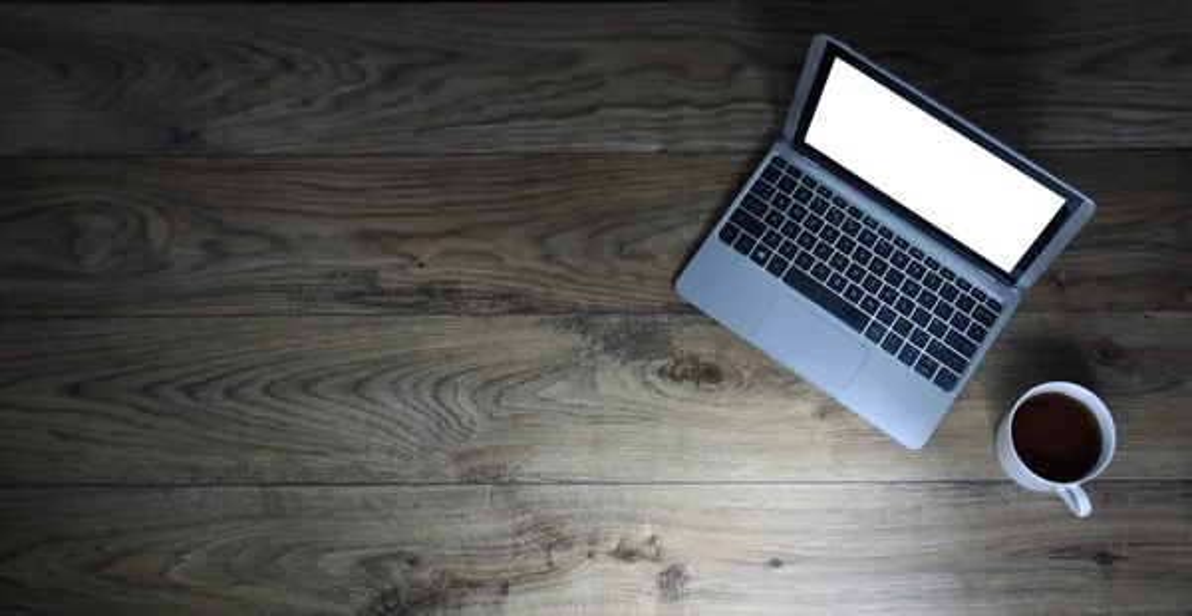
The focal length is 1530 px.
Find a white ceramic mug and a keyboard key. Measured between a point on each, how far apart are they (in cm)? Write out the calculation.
White ceramic mug: at (1045, 483), depth ≈ 125.6 cm
Keyboard key: at (825, 299), depth ≈ 132.9 cm
Difference across the image ≈ 22.8 cm
Depth difference = 132.9 - 125.6 = 7.3 cm
Distance = sqrt(difference across the image^2 + depth difference^2) = sqrt(22.8^2 + 7.3^2) = 23.9 cm
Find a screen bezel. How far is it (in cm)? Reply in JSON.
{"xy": [952, 124], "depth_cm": 120.3}
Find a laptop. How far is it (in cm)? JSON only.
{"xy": [879, 245], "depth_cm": 132.4}
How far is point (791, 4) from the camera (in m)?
1.434
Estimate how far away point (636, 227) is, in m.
1.378
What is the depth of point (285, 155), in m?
1.405
